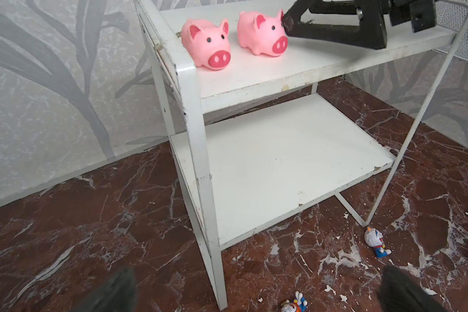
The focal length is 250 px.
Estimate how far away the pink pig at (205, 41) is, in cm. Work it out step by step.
True size ≈ 3.3 cm
Endpoints: (205, 20), (205, 66)
Size in the image = 66 - 20 = 46 px
Depth = focal length * true size / size in the image = 250 * 3.3 / 46 = 17.9 cm
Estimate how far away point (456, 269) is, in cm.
41.9
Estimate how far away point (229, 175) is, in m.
0.343
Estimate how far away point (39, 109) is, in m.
0.487
